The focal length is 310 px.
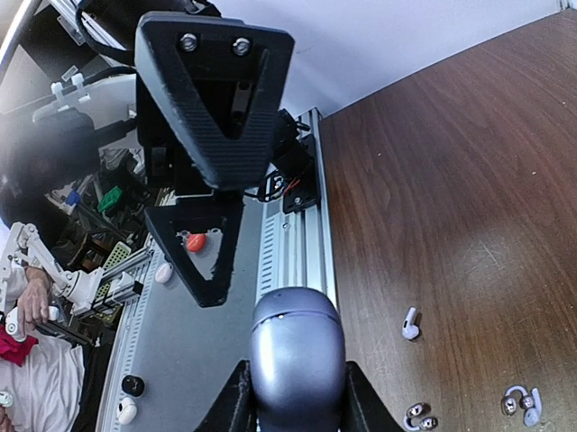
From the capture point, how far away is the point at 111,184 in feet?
10.179

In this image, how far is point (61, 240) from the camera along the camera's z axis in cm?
231.8

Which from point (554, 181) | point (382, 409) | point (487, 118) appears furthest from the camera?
point (487, 118)

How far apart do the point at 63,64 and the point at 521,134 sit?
39.38 inches

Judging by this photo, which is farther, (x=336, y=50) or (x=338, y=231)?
(x=336, y=50)

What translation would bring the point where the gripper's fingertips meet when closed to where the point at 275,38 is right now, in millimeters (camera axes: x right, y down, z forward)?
(-9, -126, 17)

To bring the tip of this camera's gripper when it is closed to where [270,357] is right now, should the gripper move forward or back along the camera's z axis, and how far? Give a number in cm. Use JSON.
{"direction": "back", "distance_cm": 2.1}

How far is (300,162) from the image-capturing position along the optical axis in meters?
0.534

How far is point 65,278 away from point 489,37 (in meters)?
1.305

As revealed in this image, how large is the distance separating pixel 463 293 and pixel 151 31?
1.082 feet

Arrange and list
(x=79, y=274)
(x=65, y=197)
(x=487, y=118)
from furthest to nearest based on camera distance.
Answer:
(x=65, y=197) → (x=79, y=274) → (x=487, y=118)

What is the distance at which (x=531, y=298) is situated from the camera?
0.226 meters

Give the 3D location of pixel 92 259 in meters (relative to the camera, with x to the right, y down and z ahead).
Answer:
(-1.685, 0.384, 2.180)

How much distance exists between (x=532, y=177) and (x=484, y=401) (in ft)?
0.850

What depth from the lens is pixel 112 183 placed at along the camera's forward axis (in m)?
3.114

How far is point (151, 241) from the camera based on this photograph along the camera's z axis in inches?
31.78

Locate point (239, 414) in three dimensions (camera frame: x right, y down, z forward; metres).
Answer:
(-0.013, 0.049, 0.063)

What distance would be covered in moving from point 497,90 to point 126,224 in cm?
366.4

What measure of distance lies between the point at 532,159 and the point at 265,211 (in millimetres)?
444

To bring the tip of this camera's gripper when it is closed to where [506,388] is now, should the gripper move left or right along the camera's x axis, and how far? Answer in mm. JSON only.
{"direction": "right", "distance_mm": 188}

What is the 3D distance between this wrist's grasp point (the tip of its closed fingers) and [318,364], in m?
0.028

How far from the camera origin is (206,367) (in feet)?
1.351

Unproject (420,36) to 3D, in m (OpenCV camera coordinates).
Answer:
(0.272, -0.378, 0.536)

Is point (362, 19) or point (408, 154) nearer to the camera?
point (408, 154)

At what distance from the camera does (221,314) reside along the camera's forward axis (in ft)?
1.522

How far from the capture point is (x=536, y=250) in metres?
0.246
